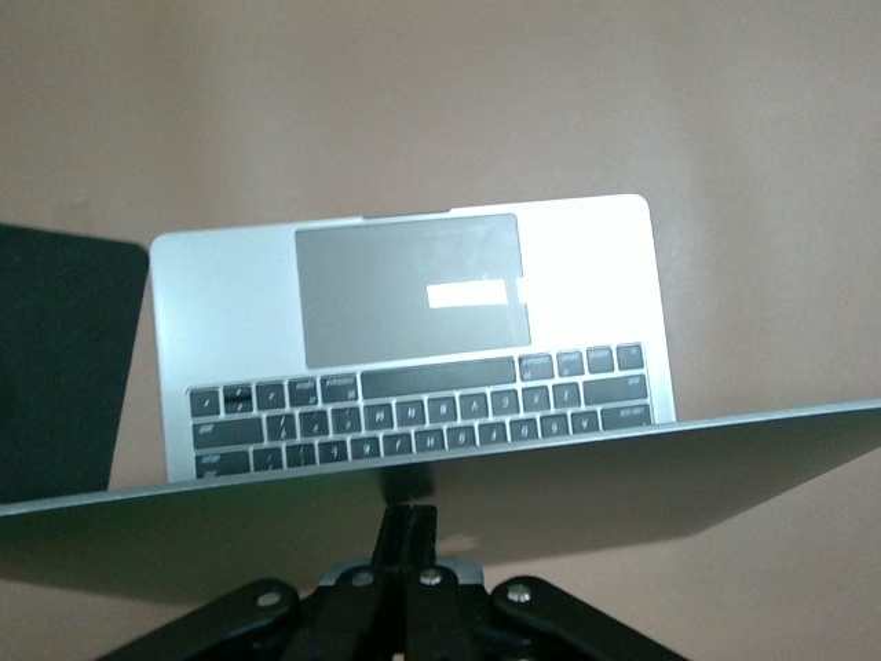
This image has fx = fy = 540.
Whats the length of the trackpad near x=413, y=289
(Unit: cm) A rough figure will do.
It comes to about 13 cm.
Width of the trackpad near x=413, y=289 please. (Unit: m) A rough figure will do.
0.08 m or so.
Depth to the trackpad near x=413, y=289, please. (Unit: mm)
Close to 323 mm.
